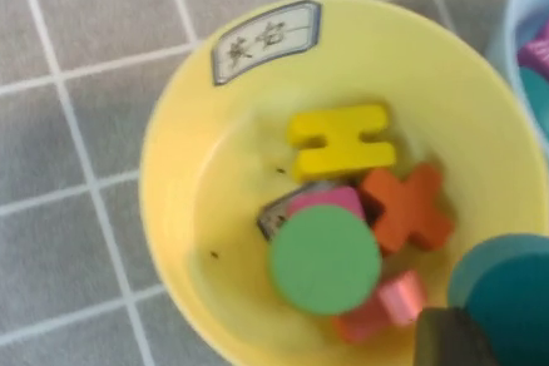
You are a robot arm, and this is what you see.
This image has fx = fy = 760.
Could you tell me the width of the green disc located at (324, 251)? 34 mm.
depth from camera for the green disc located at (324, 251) 233 mm.
